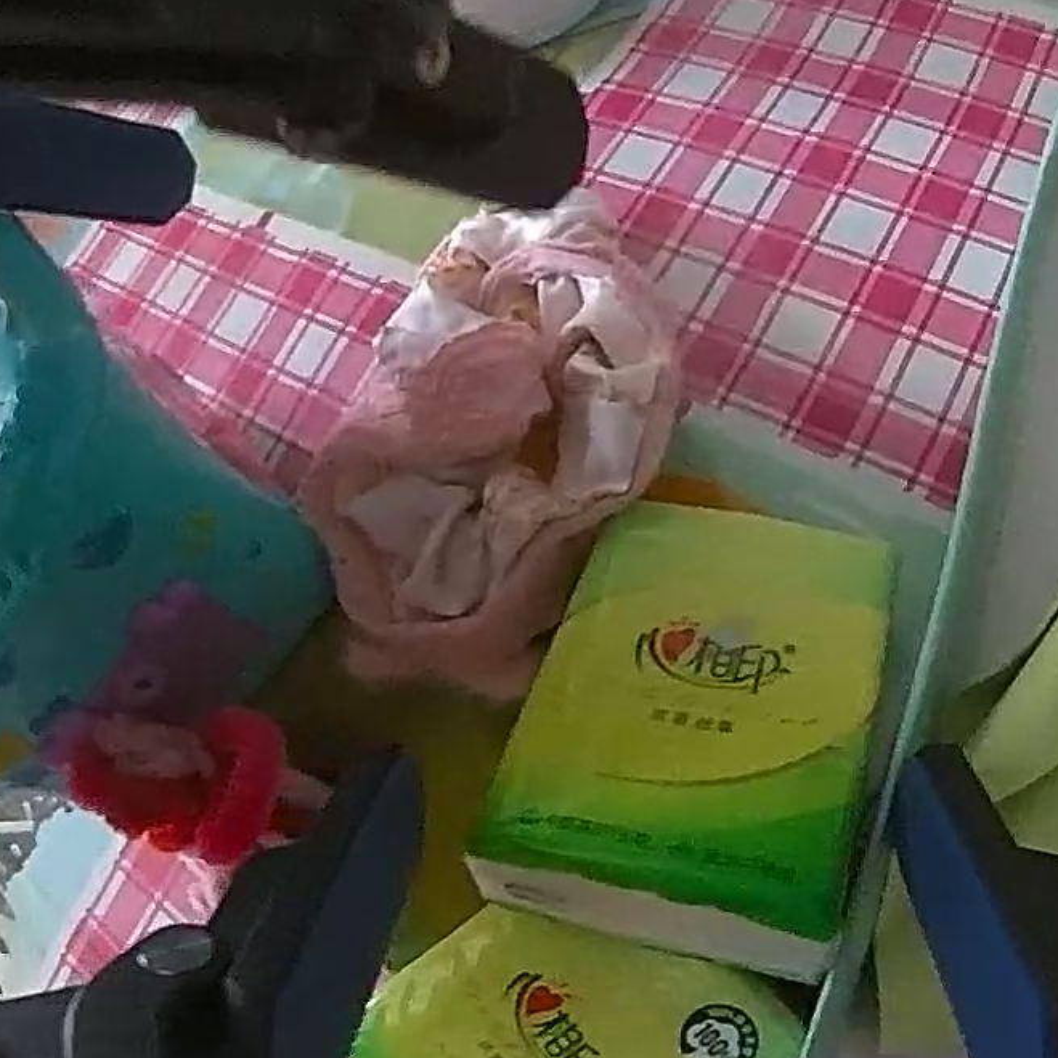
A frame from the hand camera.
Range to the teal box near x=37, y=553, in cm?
I'd say 11.1 cm.

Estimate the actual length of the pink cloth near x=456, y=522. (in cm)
It comes to about 9.0 cm.

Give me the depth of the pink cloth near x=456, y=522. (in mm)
160 mm.

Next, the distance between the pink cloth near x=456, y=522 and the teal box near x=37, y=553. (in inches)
approx 2.7 in

